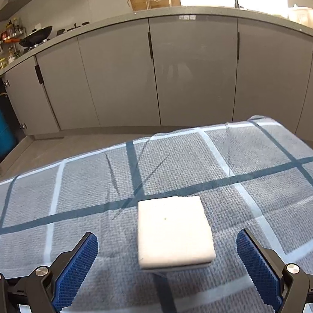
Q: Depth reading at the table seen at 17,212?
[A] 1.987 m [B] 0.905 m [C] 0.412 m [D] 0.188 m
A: [D] 0.188 m
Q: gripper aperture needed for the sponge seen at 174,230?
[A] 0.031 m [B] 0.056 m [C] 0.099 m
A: [B] 0.056 m
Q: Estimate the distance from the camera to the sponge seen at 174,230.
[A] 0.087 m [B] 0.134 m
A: [B] 0.134 m
